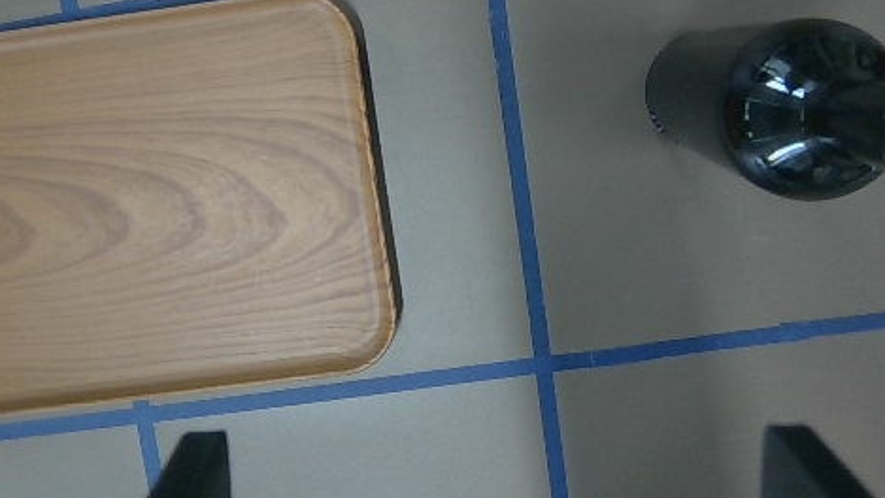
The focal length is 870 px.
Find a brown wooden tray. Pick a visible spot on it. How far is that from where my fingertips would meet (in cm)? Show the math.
Where the fingertips would meet: at (490, 450), depth: about 16.0 cm
Brown wooden tray: at (112, 208), depth: about 51.4 cm
Forward = object depth - fingertip depth = 51.4 - 16.0 = 35.4 cm
Right of the fingertips: about -19.4 cm
Down from the fingertips: about -1.6 cm
Straight-line distance = sqrt(forward^2 + right^2 + down^2) = sqrt(35.4^2 + (-19.4)^2 + (-1.6)^2) = 40.4 cm
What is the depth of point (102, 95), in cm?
50.7
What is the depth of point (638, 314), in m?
0.51
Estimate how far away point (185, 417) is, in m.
0.53
